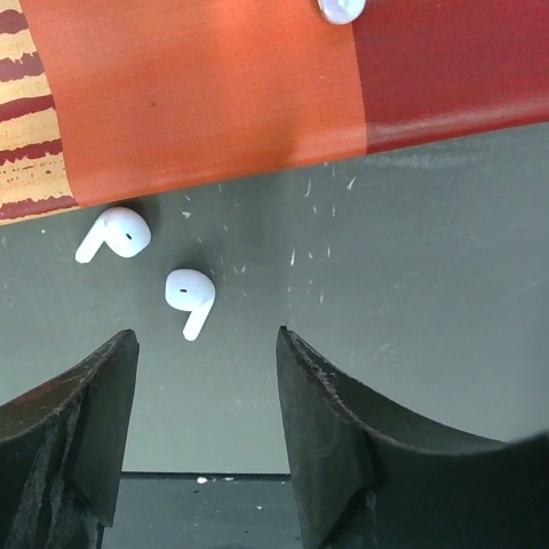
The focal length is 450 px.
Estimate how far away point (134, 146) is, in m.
0.139
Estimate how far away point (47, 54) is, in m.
0.134
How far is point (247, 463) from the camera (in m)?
0.214
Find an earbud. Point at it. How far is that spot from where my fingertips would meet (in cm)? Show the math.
Where the fingertips would meet: at (207, 339), depth ≈ 14.9 cm
Earbud: at (189, 288), depth ≈ 16.0 cm
Forward = object depth - fingertip depth = 16.0 - 14.9 = 1.1 cm
Right of the fingertips ≈ -0.7 cm
Down from the fingertips ≈ -1.6 cm
Total distance = √(forward² + right² + down²) = √(1.1² + (-0.7)² + (-1.6)²) = 2.1 cm
